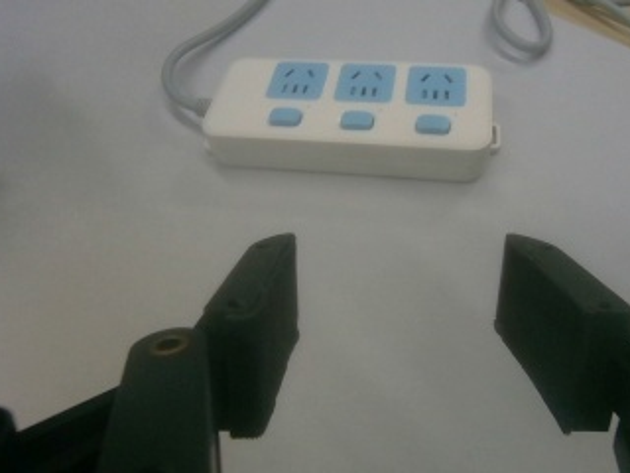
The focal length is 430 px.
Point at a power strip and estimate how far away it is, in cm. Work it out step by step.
Pixel: (380, 119)
Opposite edges: (205, 114), (495, 124)
Size in pixels = √((495 - 205)² + (124 - 114)²) = 290 px
True size ≈ 16.8 cm
Distance = focal length × true size / size in pixels = 430 × 16.8 / 290 = 24.9 cm
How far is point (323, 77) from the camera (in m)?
0.263
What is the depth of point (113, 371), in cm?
20.7
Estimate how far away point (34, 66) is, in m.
0.338
